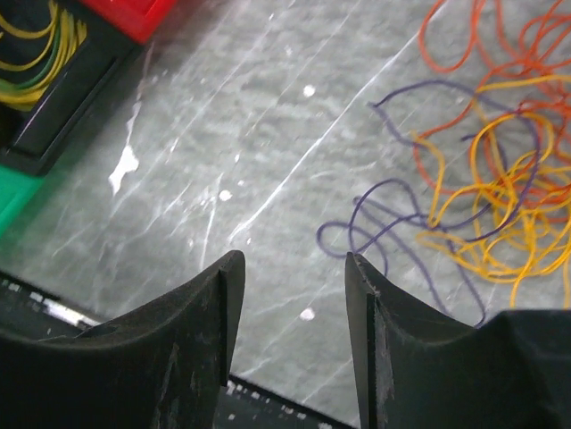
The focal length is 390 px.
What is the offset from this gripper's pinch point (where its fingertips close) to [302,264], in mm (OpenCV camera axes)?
(9, 18, 134)

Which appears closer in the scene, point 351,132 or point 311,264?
point 351,132

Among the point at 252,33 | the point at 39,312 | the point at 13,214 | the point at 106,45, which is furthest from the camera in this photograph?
the point at 39,312

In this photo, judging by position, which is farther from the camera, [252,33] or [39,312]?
[39,312]

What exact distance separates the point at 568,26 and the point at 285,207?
0.691 ft

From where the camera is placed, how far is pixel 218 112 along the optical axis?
27.7 centimetres

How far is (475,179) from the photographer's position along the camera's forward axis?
24.7 centimetres

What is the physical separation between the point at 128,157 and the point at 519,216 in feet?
0.917

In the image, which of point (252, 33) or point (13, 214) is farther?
point (13, 214)

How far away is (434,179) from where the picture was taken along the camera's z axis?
0.830ft

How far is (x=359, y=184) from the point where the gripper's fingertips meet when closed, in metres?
0.130

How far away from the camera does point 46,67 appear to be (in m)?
0.281

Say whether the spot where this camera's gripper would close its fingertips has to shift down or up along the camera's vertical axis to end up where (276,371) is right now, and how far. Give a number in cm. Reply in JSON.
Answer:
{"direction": "down", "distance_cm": 10.4}

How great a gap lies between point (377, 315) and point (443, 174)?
7.66 inches

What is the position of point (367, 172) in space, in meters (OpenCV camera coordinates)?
(0.056, -0.029, 0.262)

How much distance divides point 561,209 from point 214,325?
0.240m

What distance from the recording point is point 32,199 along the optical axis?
32.2cm

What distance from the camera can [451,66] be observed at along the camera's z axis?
0.239 m

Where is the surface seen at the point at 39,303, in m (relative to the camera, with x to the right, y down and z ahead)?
(-0.207, 0.075, 0.338)

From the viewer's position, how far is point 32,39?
291 millimetres

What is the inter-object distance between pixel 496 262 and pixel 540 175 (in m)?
0.063

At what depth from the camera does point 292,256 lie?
284 mm

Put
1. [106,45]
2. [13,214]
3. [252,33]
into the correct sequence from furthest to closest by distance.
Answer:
1. [13,214]
2. [252,33]
3. [106,45]

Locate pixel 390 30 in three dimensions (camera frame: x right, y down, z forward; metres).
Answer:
(0.068, -0.118, 0.243)

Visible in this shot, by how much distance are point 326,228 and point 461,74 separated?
134mm

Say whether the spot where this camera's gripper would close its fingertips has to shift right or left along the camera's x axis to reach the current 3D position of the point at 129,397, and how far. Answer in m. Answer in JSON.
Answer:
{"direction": "left", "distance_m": 0.026}

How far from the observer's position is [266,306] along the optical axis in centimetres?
29.5
